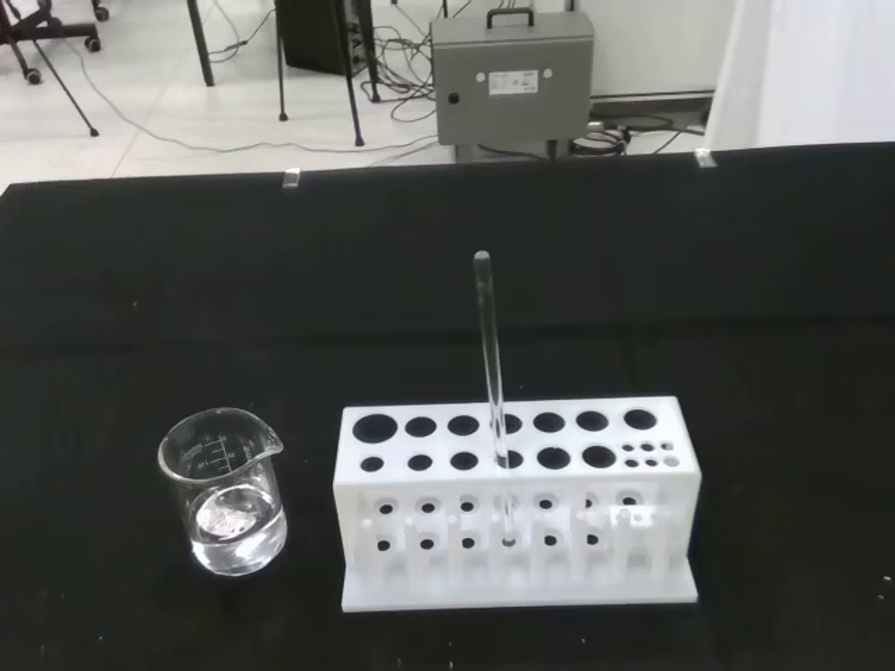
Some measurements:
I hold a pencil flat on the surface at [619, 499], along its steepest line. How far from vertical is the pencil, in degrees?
8
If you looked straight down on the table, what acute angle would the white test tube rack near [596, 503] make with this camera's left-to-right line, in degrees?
0
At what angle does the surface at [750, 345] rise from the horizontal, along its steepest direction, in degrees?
0
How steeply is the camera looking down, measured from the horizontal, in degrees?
38
